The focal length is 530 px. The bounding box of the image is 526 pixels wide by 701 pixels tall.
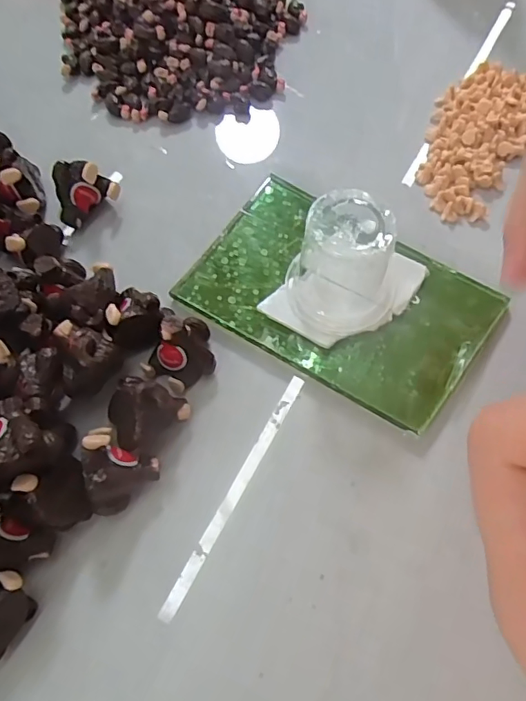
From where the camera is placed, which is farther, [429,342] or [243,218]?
[243,218]

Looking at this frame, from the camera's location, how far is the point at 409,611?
15.3 cm

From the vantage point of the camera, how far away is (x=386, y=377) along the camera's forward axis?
0.179 m

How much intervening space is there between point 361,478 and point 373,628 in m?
0.043

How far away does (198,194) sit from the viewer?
0.735ft

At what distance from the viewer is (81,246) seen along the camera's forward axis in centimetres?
21.2

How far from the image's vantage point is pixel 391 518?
0.165 m

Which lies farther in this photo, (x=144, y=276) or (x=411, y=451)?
(x=144, y=276)

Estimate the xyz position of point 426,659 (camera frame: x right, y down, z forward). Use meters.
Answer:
(0.046, 0.086, 0.148)

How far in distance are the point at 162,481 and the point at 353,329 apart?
8.2 centimetres

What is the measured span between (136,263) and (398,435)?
0.117m

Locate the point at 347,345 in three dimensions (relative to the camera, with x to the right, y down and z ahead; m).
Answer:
(0.029, -0.002, 0.183)

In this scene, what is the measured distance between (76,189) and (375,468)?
5.97 inches

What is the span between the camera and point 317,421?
0.586ft

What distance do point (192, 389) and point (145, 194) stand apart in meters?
0.092

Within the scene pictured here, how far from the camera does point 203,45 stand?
25.0cm

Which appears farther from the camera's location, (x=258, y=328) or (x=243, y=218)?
(x=243, y=218)

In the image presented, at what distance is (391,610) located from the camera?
15.3cm

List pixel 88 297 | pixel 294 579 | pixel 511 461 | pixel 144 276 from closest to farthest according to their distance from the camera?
pixel 511 461
pixel 294 579
pixel 88 297
pixel 144 276

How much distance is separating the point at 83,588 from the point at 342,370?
0.105m

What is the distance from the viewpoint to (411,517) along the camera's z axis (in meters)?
0.165

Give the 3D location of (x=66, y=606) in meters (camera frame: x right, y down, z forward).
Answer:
(-0.058, 0.075, 0.156)

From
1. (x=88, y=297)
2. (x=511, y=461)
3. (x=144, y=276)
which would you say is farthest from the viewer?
(x=144, y=276)
